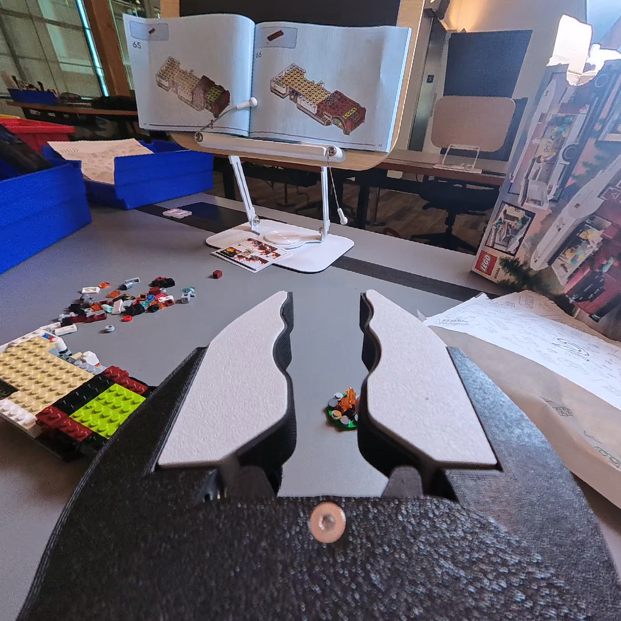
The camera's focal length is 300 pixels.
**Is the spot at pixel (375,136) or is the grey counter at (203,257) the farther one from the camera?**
The grey counter at (203,257).

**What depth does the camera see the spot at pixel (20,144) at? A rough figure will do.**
About 0.46 meters.

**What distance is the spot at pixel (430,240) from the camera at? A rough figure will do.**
About 2.35 meters.

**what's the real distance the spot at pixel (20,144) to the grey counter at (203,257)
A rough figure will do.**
About 0.29 meters.

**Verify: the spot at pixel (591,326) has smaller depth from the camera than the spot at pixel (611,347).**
No.

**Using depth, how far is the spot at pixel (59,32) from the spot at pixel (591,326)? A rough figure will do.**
About 7.65 meters.

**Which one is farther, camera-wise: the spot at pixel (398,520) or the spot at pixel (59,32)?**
The spot at pixel (59,32).

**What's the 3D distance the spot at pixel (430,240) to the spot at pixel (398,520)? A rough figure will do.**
About 2.56 meters.

